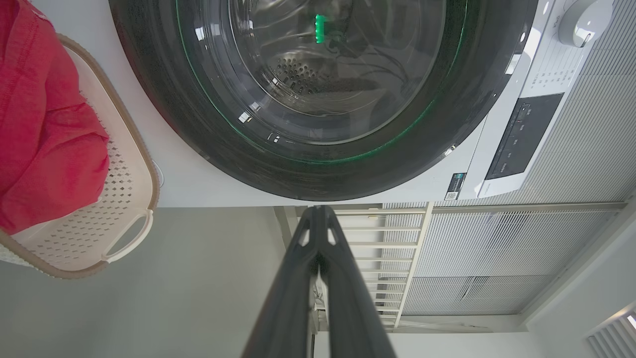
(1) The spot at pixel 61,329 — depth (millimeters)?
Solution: 392 millimeters
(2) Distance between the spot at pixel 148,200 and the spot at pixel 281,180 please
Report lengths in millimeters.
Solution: 253 millimeters
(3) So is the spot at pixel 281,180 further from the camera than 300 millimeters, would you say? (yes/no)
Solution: yes
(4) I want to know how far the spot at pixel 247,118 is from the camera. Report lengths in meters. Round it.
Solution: 0.39 meters
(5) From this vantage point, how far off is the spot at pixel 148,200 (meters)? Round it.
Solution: 0.43 meters
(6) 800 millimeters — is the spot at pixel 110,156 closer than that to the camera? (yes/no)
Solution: yes
